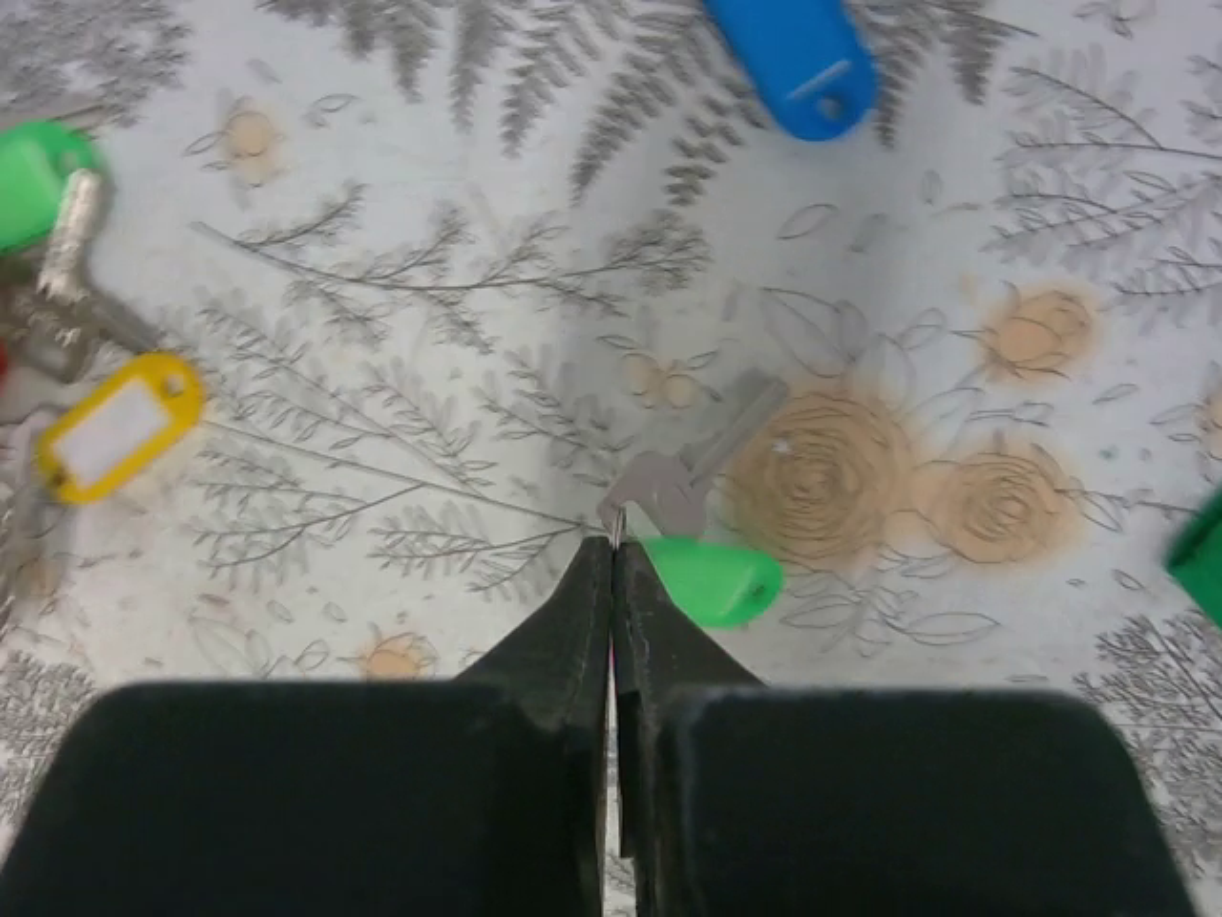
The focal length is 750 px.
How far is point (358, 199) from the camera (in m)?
0.171
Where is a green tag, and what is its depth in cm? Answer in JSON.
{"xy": [41, 151], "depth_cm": 17.2}
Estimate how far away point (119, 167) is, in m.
0.176
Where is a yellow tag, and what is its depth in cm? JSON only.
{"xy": [149, 402], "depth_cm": 18.5}
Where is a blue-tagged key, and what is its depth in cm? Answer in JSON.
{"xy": [799, 48], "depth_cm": 14.9}
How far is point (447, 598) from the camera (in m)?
0.190
